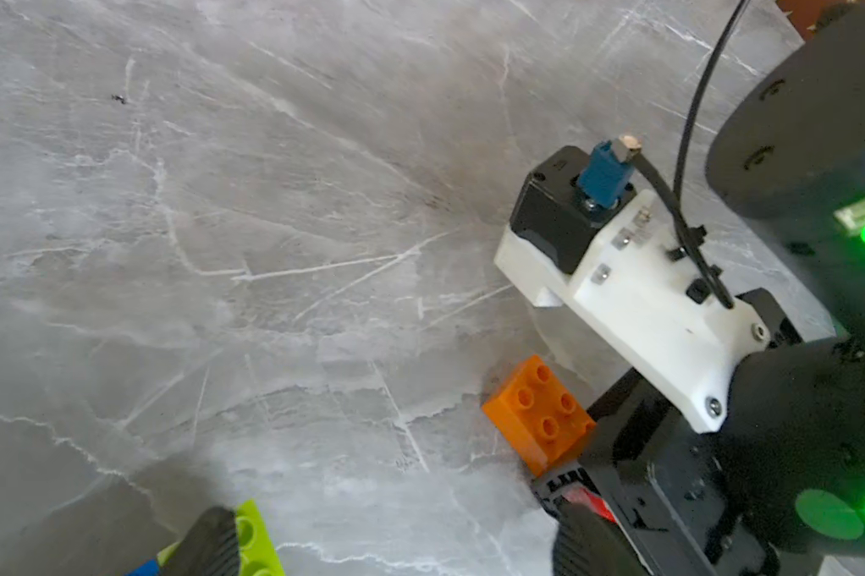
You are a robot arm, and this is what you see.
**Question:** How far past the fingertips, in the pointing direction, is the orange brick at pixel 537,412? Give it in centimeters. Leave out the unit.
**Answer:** 13.4

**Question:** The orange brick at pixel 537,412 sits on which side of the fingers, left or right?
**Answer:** right

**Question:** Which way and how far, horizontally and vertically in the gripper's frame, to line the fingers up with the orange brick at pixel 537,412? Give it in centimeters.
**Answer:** right: 6.5, down: 10.5

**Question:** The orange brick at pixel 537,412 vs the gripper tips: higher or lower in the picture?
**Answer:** higher

